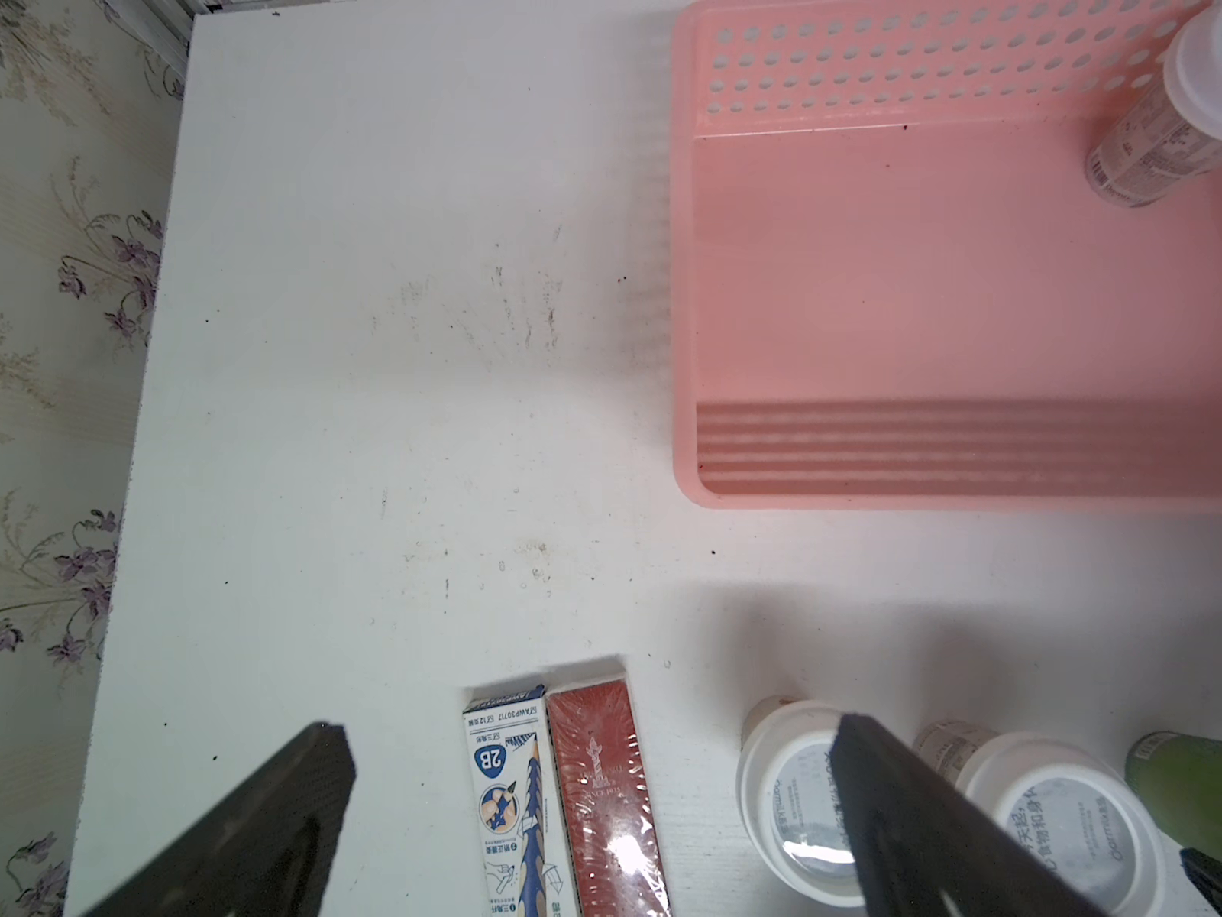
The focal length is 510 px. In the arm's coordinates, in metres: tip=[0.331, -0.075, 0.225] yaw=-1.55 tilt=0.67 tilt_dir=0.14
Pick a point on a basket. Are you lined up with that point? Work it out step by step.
Basket: pixel (980, 318)
Where the gripper would land if lowered straight down: (627, 618)
Gap right in the picture ~ 0.216 m
Gap up in the picture ~ 0.165 m
Picture right, in the arm's axes = (cos(yaw), sin(yaw)) = (cos(-1.55), sin(-1.55)) = (0.021, -1.000)
Picture up, in the arm's axes = (-sin(yaw), cos(yaw)) = (1.000, 0.021)
Move = gap right * picture right + gap up * picture up = 0.216 * (0.021, -1.000) + 0.165 * (1.000, 0.021) = (0.170, -0.213) m
Goal = tip + move = (0.331, -0.075) + (0.170, -0.213) = (0.501, -0.288) m
Length of the move = sqrt(0.170**2 + (-0.213)**2) = 0.273 m
Lined up (within 0.02 m)? 0.273 >= 0.02, so no
